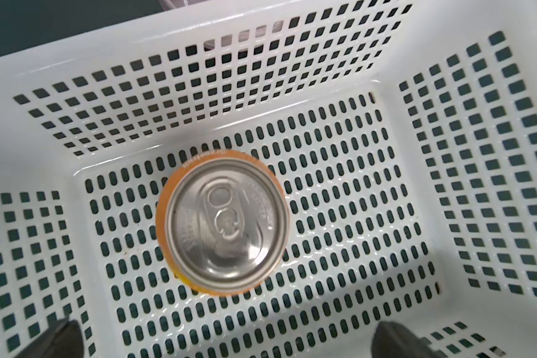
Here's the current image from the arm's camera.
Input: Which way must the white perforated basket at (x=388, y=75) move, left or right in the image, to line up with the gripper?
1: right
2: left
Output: 2
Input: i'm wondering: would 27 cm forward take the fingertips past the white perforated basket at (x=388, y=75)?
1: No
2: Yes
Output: 2
